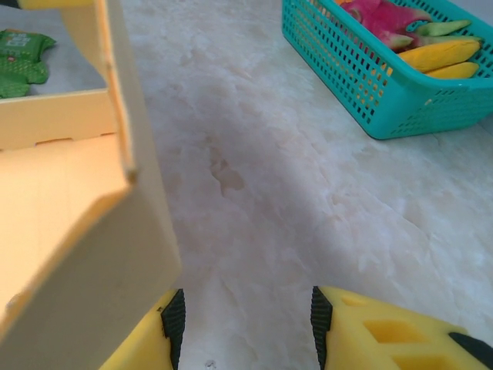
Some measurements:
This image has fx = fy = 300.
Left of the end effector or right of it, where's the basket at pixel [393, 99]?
Right
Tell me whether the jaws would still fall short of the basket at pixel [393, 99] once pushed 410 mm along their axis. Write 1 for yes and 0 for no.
0
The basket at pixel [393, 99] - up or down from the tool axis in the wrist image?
Up
